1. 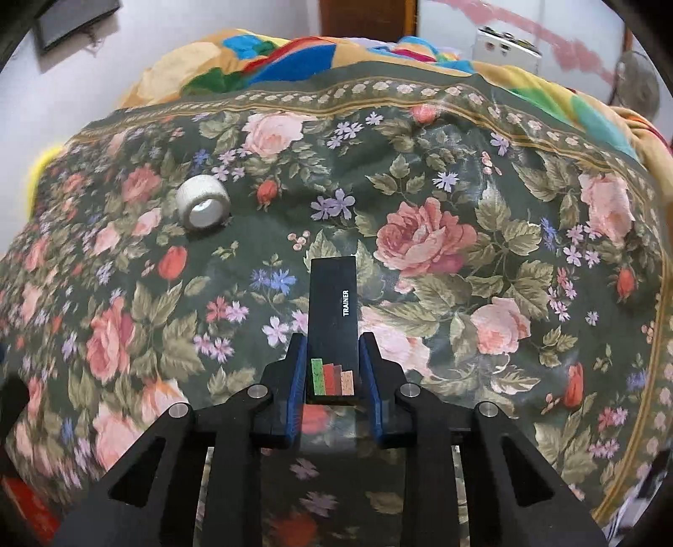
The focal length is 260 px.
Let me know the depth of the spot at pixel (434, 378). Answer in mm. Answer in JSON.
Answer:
{"answer_mm": 113}
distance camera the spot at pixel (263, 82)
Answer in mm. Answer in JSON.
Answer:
{"answer_mm": 217}
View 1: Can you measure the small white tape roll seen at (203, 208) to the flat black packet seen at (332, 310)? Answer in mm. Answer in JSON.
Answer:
{"answer_mm": 112}
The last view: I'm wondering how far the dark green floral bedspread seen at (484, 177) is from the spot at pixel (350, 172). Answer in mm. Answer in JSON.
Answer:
{"answer_mm": 85}
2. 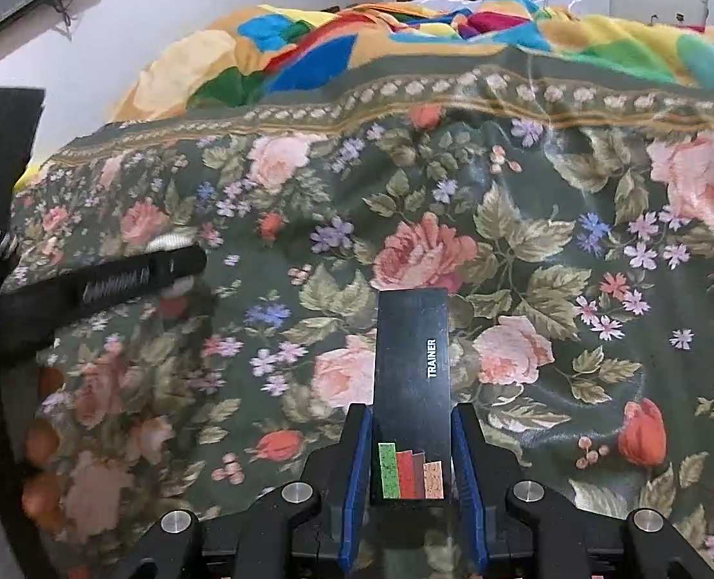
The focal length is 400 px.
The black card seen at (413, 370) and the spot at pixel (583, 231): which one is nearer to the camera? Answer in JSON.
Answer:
{"answer": "black card seen at (413, 370)"}
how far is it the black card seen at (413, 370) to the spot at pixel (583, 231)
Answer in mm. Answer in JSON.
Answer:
{"answer_mm": 111}
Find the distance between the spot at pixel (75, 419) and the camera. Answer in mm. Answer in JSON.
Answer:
{"answer_mm": 210}
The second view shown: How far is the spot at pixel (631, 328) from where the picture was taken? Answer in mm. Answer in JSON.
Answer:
{"answer_mm": 138}
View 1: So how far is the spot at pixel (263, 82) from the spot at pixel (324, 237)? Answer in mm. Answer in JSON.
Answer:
{"answer_mm": 208}
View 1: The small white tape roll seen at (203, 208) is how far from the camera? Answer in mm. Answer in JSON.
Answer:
{"answer_mm": 158}
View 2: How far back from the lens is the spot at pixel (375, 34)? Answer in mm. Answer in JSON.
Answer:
{"answer_mm": 291}
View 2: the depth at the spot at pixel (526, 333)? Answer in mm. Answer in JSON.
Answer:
{"answer_mm": 159}
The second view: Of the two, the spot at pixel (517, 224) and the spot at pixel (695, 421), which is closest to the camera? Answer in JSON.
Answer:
{"answer": "spot at pixel (695, 421)"}
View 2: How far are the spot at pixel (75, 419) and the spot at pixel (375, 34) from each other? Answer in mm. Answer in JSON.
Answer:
{"answer_mm": 374}
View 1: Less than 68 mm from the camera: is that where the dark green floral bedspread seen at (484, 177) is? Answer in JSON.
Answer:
{"answer": false}
